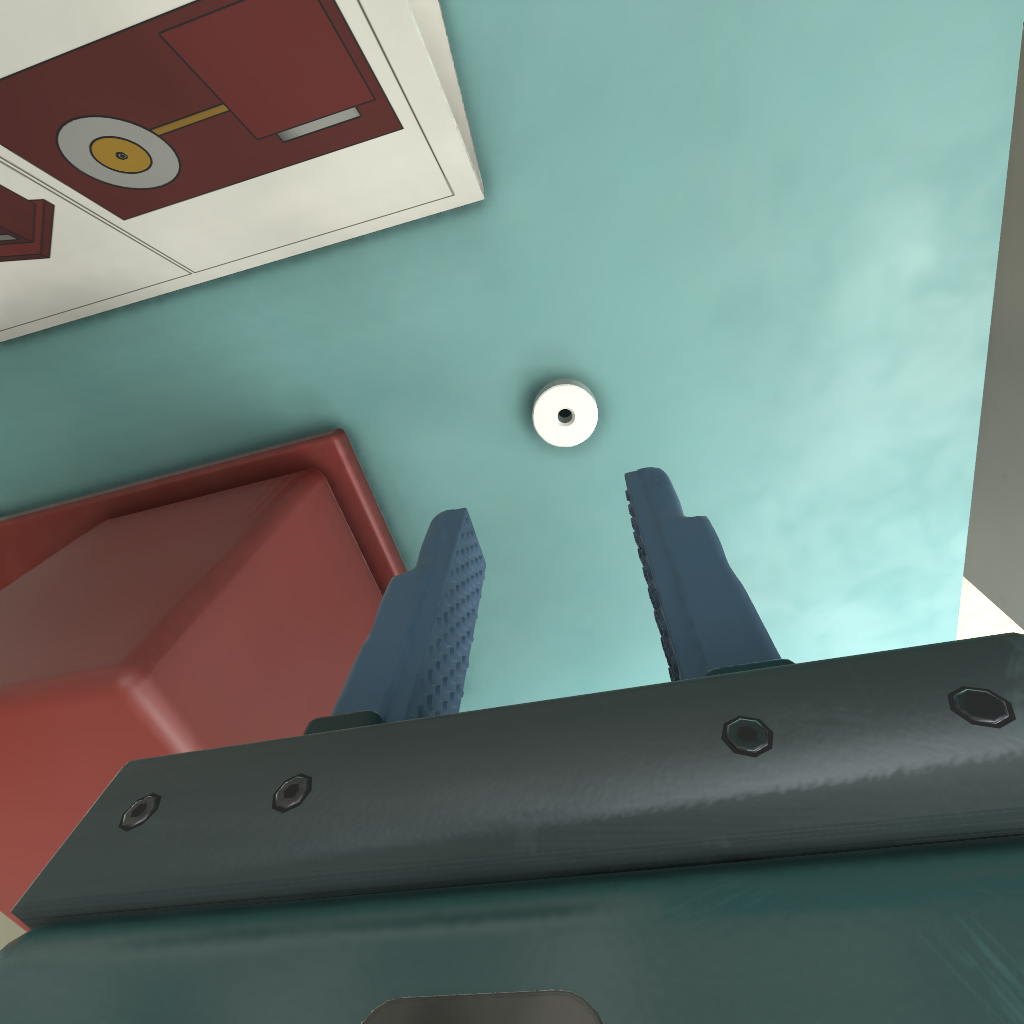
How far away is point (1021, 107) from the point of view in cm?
24.0

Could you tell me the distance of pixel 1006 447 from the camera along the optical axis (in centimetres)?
29.4

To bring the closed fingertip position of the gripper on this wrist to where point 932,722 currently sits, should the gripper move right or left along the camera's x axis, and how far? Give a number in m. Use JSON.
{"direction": "right", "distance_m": 0.028}

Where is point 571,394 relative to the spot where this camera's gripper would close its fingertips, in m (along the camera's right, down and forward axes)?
(0.012, -0.048, 0.062)

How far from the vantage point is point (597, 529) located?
252mm

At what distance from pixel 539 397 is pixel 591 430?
0.98 inches

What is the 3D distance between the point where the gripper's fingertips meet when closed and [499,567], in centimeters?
11.8

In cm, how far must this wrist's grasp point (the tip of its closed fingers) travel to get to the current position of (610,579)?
12.2

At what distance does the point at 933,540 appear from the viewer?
9.57 inches

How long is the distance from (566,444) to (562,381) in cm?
2.5

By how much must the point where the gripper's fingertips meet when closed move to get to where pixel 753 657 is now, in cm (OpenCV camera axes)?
(2.4, 1.8, -7.4)

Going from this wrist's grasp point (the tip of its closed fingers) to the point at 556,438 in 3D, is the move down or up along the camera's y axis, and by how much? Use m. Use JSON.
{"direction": "up", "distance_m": 0.032}

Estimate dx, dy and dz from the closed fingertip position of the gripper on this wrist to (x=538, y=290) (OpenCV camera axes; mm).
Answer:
(-1, -85, 53)

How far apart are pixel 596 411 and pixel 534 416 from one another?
0.080 ft

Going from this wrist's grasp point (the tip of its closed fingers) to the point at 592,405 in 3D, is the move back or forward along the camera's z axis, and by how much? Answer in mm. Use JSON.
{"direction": "forward", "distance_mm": 64}

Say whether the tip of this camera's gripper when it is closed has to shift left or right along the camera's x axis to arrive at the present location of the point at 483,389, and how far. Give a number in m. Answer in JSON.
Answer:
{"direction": "left", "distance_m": 0.023}

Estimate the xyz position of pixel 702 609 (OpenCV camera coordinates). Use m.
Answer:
(0.031, 0.016, 0.090)

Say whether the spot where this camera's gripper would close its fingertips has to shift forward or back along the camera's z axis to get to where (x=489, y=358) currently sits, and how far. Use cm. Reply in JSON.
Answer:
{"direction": "forward", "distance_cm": 6.7}

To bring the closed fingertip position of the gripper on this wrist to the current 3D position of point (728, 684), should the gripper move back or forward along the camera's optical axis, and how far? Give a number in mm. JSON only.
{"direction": "back", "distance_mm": 92}

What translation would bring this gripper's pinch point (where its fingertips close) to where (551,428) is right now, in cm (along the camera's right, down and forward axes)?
(0.5, -3.6, 6.9)
